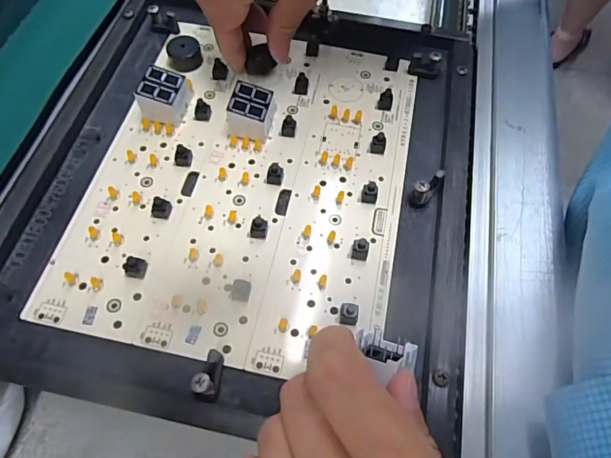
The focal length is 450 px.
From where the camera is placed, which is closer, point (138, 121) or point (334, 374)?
point (334, 374)

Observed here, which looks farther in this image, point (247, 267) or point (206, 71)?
point (206, 71)

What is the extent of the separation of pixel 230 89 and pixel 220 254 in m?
0.114

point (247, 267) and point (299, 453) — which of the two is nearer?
point (299, 453)

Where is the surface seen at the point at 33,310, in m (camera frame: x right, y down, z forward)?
(-0.129, 0.038, 0.213)

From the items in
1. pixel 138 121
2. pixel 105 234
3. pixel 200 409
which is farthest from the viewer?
pixel 138 121

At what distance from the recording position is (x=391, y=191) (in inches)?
9.88

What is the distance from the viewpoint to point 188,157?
0.257 meters

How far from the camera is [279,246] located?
23.4 cm

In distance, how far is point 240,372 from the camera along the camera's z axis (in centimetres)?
20.3

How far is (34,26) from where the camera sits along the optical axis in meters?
0.294

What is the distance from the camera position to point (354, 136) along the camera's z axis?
0.882 feet

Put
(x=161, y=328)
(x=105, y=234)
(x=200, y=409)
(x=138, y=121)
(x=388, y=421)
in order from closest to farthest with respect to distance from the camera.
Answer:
1. (x=388, y=421)
2. (x=200, y=409)
3. (x=161, y=328)
4. (x=105, y=234)
5. (x=138, y=121)

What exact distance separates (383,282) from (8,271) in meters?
0.186

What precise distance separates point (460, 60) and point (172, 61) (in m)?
0.186

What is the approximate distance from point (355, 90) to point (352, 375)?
0.671ft

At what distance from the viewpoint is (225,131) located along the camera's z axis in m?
0.266

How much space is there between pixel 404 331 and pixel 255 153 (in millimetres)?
128

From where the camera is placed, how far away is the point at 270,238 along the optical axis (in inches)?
9.27

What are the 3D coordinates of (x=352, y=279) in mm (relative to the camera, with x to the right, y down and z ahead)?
(23, 26, 226)

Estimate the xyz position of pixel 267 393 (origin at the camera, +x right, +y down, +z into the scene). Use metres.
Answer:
(-0.017, 0.073, 0.199)

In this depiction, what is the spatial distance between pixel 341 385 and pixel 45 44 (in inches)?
11.35

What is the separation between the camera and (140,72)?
28.7 centimetres
